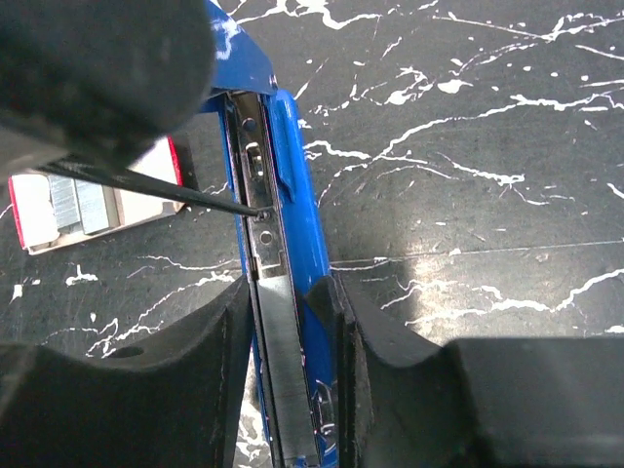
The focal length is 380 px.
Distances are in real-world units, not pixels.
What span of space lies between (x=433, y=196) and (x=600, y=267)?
0.066 m

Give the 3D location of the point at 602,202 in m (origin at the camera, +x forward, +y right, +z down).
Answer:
(0.145, 0.110, -0.013)

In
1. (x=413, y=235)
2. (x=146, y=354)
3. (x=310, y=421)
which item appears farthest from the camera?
(x=413, y=235)

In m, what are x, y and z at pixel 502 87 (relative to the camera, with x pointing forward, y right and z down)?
(0.156, 0.078, -0.062)

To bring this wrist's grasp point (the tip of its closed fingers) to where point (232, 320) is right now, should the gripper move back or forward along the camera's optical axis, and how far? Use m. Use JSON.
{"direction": "back", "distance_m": 0.039}

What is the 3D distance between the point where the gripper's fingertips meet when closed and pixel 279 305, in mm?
17

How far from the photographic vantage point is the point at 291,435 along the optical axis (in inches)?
5.07

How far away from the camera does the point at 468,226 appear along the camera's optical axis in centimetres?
15.1

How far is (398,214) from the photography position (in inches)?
6.16

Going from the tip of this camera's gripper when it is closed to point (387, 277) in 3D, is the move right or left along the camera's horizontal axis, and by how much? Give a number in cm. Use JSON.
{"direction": "right", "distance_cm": 3.8}

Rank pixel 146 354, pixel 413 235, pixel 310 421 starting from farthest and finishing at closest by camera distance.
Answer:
pixel 413 235, pixel 310 421, pixel 146 354

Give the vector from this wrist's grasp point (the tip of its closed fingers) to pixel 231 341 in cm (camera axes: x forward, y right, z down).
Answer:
(-4.0, -1.5, 1.3)

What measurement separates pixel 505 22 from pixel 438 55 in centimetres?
3.0

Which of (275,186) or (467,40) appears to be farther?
(467,40)

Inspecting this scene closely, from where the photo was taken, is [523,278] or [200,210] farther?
[200,210]

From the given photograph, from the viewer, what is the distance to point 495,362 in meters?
0.034

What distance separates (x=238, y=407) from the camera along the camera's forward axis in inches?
4.87

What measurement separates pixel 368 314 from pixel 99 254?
13.7cm

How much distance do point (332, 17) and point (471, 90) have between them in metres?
0.070

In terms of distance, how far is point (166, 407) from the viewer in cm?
5.8

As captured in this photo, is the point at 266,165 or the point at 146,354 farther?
the point at 266,165

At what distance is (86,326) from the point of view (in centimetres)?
17.3

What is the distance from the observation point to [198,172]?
0.173 m

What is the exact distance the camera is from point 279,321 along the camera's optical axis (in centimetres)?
13.4

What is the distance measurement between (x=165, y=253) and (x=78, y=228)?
4.1 centimetres

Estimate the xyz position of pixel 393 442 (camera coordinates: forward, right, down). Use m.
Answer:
(0.064, 0.014, 0.035)

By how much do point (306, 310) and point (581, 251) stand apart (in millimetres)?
106
